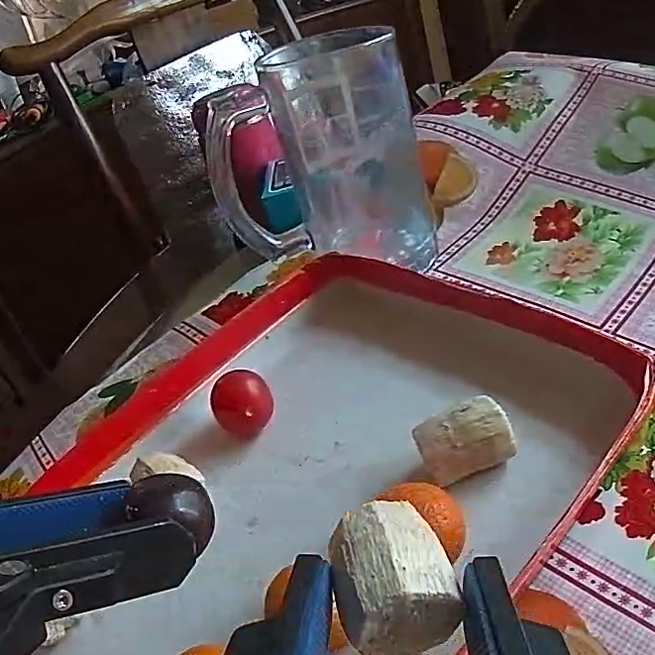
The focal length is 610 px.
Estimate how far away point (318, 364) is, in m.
0.319
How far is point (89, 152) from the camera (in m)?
0.623
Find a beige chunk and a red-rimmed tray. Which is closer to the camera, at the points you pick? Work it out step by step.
Beige chunk: pixel (395, 586), depth: about 11.0 cm
Red-rimmed tray: pixel (363, 349), depth: about 31.8 cm
Compare the depths: 11.0 < 31.8
Closer to the camera: beige chunk
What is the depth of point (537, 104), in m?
0.417
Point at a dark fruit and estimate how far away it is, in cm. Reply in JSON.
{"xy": [164, 496], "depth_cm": 15.2}
